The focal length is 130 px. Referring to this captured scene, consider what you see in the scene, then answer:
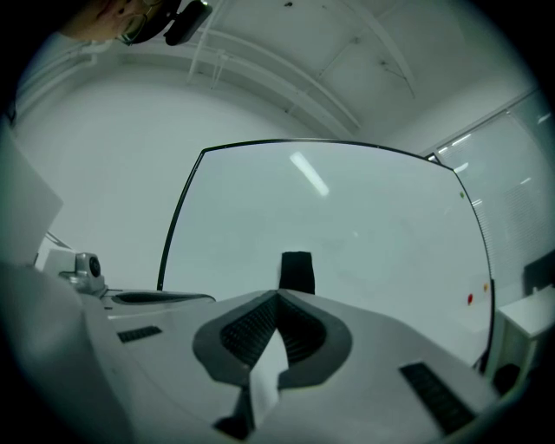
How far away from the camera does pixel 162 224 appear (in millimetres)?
484

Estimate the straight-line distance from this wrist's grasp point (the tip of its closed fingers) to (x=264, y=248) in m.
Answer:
0.14

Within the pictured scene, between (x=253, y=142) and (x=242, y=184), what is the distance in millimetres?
180

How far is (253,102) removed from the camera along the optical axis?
1.24 meters

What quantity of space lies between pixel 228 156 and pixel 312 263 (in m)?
0.38

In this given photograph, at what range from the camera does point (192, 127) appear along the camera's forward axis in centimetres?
71.5

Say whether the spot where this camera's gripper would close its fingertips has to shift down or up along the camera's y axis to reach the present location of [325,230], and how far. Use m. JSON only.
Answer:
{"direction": "up", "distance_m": 0.037}

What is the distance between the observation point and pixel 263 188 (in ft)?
1.01

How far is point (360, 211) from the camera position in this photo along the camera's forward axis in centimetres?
26.7

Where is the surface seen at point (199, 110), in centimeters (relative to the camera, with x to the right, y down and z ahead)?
(-65.0, -92.7, 79.0)

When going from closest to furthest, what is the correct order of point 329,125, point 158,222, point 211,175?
point 211,175 → point 158,222 → point 329,125

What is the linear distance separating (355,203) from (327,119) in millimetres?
1930

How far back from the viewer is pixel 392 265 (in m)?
0.21

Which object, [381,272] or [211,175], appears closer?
[381,272]

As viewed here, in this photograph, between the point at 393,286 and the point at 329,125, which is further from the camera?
the point at 329,125

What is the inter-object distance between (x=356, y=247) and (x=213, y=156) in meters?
0.48

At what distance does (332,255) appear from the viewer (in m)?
0.23

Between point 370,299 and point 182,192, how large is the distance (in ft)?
1.73

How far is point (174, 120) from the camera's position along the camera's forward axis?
2.112 feet

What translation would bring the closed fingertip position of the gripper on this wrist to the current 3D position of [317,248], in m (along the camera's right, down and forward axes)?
(0.083, -0.002, 0.136)

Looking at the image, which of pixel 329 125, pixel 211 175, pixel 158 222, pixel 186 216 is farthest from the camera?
pixel 329 125

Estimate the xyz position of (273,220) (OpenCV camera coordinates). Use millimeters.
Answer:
(-10, -3, 272)

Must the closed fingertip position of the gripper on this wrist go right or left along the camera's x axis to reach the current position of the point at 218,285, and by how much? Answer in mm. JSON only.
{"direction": "left", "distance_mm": 108}

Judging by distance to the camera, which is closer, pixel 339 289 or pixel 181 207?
pixel 339 289

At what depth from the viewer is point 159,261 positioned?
430mm

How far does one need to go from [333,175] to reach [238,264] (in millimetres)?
306

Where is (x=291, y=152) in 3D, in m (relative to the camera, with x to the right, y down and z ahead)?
(0.040, -0.205, 0.355)
